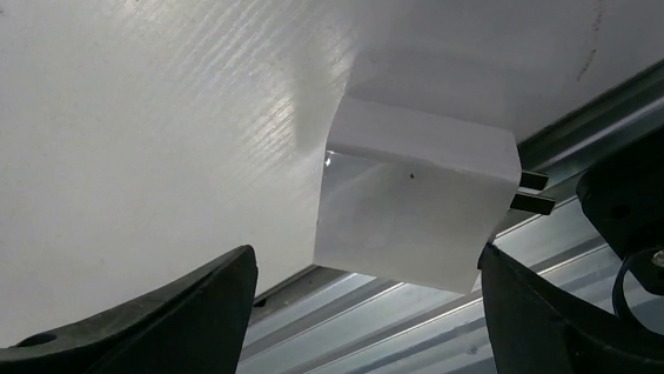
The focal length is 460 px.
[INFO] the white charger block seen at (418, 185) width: 5.4 cm
